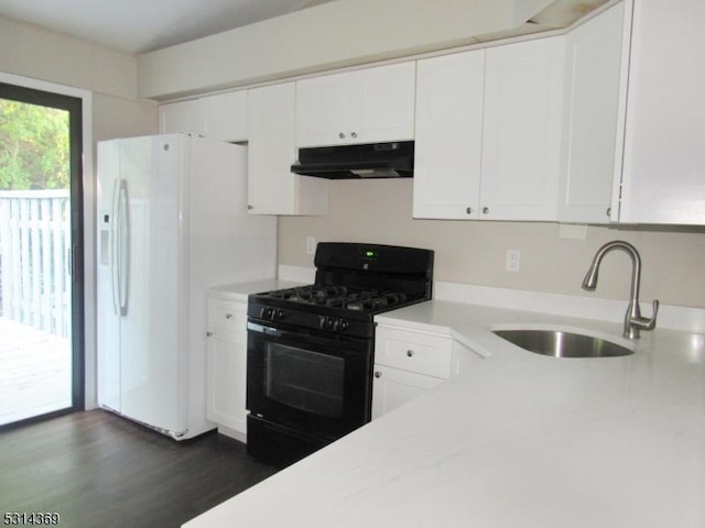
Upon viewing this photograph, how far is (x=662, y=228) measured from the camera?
84.2 inches

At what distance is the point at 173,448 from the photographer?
2.88m

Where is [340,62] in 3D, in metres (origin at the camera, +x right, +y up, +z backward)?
(-0.06, 1.05, -2.57)

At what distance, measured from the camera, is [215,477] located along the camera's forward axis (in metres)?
2.57

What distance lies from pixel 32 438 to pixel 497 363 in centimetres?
287

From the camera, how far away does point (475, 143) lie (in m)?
2.31

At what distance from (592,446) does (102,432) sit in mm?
2991

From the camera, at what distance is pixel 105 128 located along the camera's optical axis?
134 inches

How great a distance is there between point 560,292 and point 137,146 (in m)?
2.53

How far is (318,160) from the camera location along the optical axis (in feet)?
9.02

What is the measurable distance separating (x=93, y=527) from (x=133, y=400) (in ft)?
3.42

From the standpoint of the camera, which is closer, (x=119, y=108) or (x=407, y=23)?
(x=407, y=23)

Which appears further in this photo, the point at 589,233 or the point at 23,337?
the point at 23,337

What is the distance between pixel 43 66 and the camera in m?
3.06

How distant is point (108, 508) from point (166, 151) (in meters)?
1.86

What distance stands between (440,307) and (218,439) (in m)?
1.61

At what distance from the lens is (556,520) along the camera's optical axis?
72 centimetres

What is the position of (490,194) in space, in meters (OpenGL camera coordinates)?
(0.64, 0.33, -2.29)

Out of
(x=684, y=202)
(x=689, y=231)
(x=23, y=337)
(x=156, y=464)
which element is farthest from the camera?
(x=23, y=337)

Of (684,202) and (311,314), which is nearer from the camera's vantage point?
(684,202)

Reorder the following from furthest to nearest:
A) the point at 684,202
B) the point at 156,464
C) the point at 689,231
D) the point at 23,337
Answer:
the point at 23,337
the point at 156,464
the point at 689,231
the point at 684,202

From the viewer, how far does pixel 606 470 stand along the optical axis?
2.87 ft

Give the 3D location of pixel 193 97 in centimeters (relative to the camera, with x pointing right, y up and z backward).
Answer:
(-109, 114, -338)
